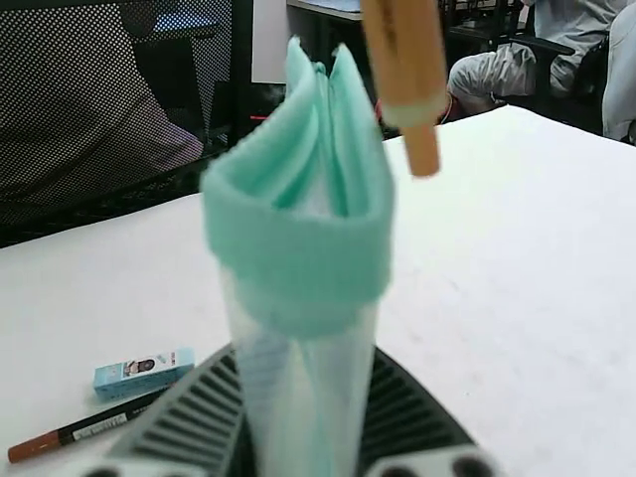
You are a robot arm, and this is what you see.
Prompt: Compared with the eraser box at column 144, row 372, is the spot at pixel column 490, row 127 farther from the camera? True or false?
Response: true

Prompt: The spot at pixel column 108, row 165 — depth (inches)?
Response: about 26.4 inches

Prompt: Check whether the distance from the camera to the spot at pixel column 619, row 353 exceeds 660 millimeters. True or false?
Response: false

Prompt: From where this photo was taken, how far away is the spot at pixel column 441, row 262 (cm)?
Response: about 39.2 centimeters

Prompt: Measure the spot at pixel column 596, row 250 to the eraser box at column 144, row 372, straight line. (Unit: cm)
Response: about 38.5 centimeters

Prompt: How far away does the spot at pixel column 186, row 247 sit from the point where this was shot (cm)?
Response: about 41.7 centimeters

